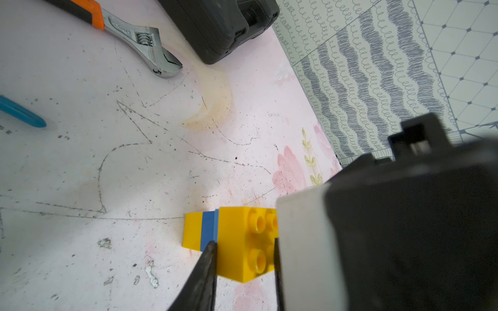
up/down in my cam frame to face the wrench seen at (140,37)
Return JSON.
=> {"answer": "up"}
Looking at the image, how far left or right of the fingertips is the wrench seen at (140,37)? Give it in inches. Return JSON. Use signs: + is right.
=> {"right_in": -4.7}
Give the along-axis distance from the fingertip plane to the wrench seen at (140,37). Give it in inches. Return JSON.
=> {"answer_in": 6.7}
